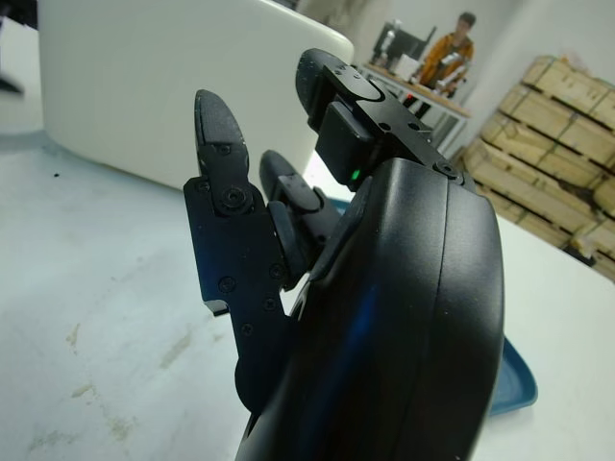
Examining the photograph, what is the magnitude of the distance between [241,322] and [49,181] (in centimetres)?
23.6

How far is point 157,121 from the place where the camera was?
22.6 centimetres

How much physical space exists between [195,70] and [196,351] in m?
0.185

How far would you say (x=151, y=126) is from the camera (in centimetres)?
22.8

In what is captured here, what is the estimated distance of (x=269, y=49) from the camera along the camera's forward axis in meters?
0.193

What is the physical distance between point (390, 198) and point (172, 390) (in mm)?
146

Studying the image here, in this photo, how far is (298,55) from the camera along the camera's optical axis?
7.67 inches

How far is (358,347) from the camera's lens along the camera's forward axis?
1.96 inches

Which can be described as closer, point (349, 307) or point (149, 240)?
point (349, 307)

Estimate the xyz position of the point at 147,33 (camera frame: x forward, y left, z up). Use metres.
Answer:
(0.188, 0.098, 0.127)

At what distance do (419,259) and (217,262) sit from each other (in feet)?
0.155

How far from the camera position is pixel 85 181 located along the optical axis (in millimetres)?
230

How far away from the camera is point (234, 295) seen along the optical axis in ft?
0.235

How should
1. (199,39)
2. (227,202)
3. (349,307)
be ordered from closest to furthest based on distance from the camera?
(349,307) → (227,202) → (199,39)

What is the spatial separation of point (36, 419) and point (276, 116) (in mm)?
218

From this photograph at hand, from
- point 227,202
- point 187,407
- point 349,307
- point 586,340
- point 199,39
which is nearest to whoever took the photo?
point 349,307

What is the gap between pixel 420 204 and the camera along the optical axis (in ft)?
0.215

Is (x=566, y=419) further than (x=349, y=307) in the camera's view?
Yes

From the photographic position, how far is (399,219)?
0.061 metres

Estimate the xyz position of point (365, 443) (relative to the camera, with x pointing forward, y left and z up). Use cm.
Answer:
(4.5, -1.1, -3.4)

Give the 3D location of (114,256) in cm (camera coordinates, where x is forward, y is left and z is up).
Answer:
(18.9, 12.0, -2.1)

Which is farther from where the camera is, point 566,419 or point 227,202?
point 566,419

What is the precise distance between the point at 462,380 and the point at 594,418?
1.003 feet
